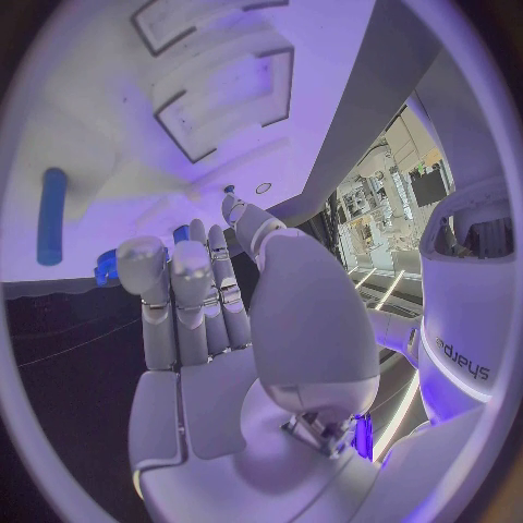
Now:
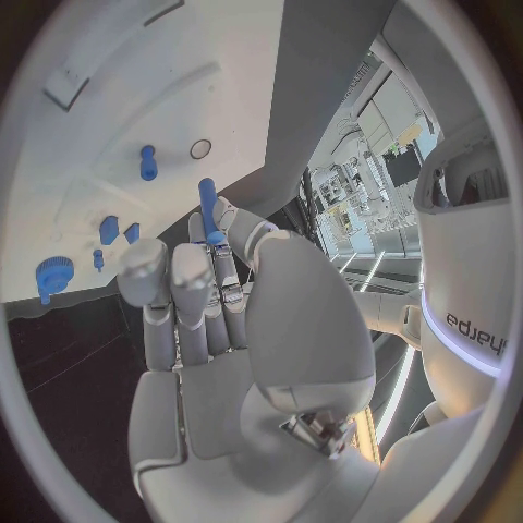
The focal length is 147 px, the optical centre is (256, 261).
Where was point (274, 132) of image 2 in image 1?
[314, 173]
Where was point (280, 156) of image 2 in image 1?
[315, 186]
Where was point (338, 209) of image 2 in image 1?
[361, 222]
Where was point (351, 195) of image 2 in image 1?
[375, 209]
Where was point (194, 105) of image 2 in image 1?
[267, 163]
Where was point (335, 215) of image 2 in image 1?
[357, 227]
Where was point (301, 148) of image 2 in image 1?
[332, 180]
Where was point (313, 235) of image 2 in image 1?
[334, 249]
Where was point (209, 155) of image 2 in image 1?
[268, 191]
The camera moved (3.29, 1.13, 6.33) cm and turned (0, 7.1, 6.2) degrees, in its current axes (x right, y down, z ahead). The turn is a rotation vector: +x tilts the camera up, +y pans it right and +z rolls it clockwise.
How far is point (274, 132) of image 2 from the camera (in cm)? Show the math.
Match in image 1: (314, 173)
Lens distortion: too large to triangulate
Depth: about 16.9 cm
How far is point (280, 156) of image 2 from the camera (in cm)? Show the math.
Match in image 1: (315, 186)
Lens distortion: too large to triangulate
Depth: about 23.7 cm
